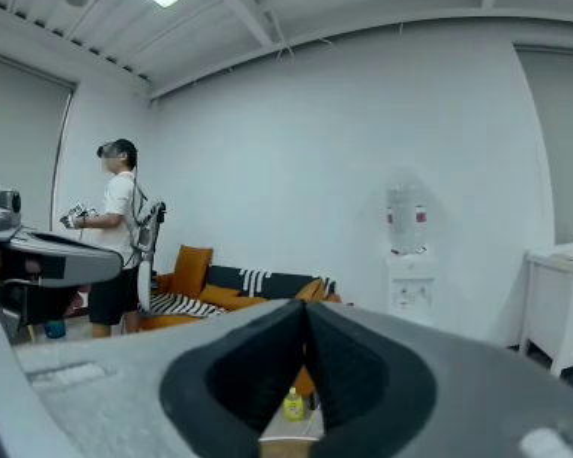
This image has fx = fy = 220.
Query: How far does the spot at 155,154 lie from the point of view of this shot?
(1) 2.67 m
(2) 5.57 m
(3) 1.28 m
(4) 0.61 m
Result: 1
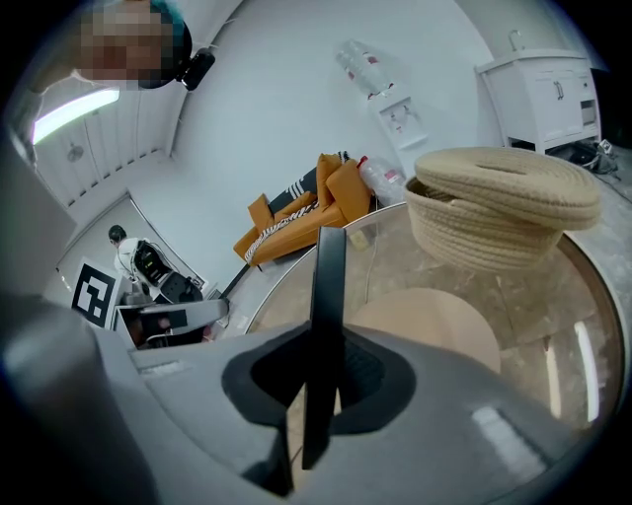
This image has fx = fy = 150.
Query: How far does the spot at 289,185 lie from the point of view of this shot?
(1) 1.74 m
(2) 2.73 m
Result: 1
